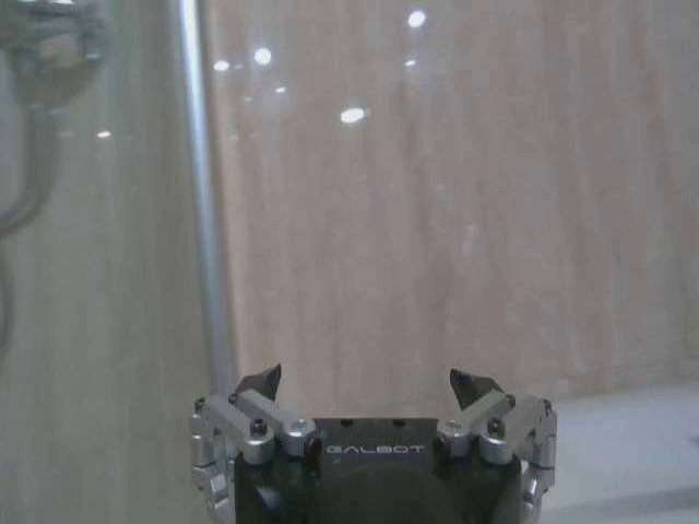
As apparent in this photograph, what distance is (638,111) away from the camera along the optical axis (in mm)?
587

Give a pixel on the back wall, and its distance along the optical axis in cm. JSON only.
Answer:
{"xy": [365, 378], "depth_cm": 60.8}

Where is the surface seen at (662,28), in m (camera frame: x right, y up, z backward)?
(0.533, 0.312, -0.595)

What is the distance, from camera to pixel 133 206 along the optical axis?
61.9 cm

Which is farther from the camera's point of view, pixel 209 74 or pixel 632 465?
pixel 209 74

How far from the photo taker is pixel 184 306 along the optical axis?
594 mm

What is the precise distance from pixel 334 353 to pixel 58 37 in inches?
24.27

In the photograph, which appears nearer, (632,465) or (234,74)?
(632,465)

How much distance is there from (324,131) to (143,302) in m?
0.393

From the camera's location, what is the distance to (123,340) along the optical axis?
1.999 ft

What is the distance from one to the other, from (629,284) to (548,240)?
135 millimetres

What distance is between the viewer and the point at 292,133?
0.665 metres

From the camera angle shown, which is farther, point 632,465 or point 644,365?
point 644,365

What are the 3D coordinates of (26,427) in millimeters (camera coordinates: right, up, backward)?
(-576, -208, -625)

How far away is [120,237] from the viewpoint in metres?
0.619

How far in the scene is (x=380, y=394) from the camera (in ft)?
1.975

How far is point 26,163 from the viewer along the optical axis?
631 millimetres

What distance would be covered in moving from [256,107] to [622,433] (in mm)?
670
